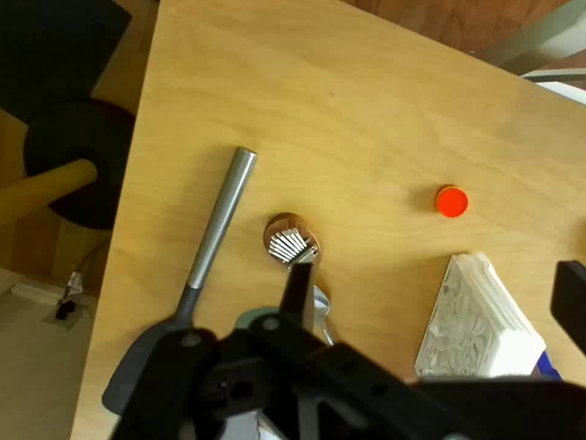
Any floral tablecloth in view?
No.
Locate a red disc and estimate the distance from the camera (millimeters).
(452,201), 476 mm
Point to the spatula.
(187,302)
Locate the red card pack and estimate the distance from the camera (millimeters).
Can't see any red card pack.
